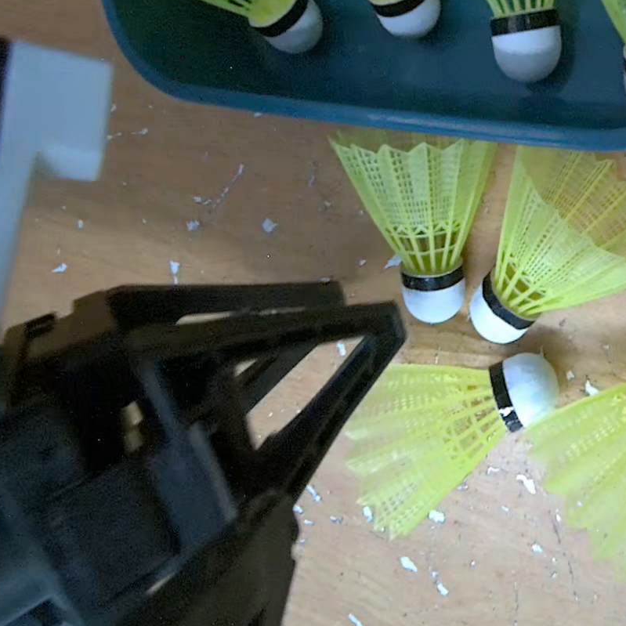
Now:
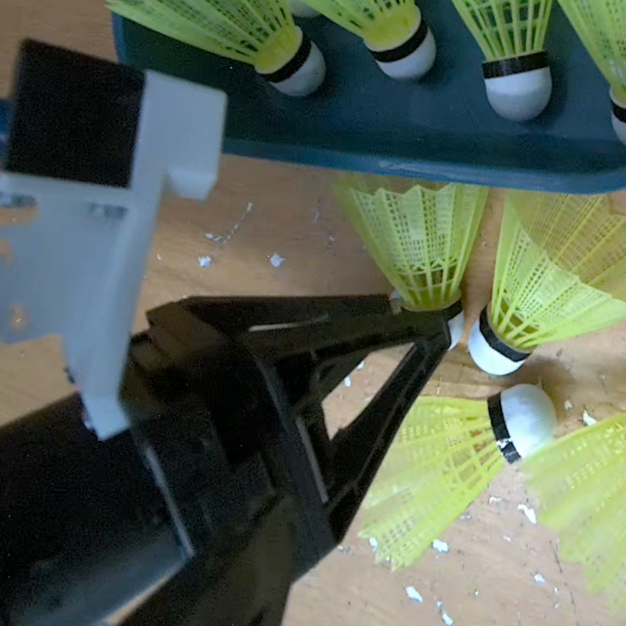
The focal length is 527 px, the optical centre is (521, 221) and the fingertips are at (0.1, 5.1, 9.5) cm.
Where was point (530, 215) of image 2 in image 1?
[538, 178]
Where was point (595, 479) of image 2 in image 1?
[598, 448]
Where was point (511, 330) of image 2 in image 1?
[516, 296]
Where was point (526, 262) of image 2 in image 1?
[535, 224]
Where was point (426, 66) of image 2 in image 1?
[430, 24]
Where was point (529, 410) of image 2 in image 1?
[532, 378]
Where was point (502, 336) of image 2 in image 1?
[506, 302]
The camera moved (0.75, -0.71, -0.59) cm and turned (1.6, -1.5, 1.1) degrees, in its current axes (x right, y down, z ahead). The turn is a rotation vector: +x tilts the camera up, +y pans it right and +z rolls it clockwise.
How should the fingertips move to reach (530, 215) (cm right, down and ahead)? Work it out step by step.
Same point in image 1: (538, 178)
Lens distortion: small, but non-square pixels can throw off triangulation
Depth ≈ 18.4 cm
Right of the camera = (x - centre x) × depth / focal length = (530 - 521) × 18.4 / 527 = 0.3 cm
Down from the camera = (y - centre y) × depth / focal length = (215 - 221) × 18.4 / 527 = -0.2 cm
From the fingertips = (right, down, depth) - fingertips = (0.3, -0.2, 18.4) - (0.1, 5.1, 9.5) = (0.2, -5.3, 8.9) cm
Would the fingertips close on that exact spot? no
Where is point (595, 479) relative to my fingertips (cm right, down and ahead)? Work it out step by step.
Same point in image 1: (598, 448)
Lens distortion: small
Without the rotation = (598, 448) rotated by (-1.6, 1.5, -1.1) degrees = (618, 465)
Parallax in x = 618 - 595 = 23 px
Pixels from centre = 618 - 521 = 97 px
Depth = (focal length × move right - pixels from centre × move ahead) / parallax = (527 × 0.75 - 97 × (-0.59)) / 23 = (395.25 - (-57.23)) / 23 = 452.48 / 23 = 19.7 cm
Right of the camera ≈ 2.7 cm
Down from the camera ≈ 9.0 cm
From the fingertips = (right, down, depth) - fingertips = (2.7, 9.0, 19.7) - (0.1, 5.1, 9.5) = (2.6, 3.9, 10.2) cm
Would the fingertips close on that exact spot? no
